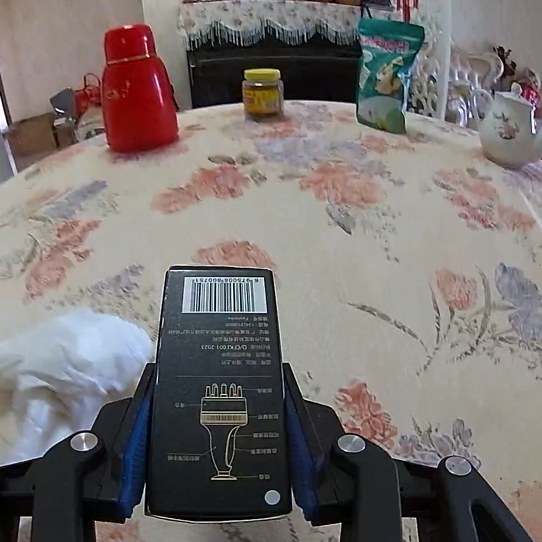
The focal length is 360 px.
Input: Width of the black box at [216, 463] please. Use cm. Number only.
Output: 3.7
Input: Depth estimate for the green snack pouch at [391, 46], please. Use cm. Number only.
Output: 54.2
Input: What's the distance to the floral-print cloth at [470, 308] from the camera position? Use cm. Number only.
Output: 25.4
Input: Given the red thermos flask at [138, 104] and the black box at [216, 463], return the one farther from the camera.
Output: red thermos flask
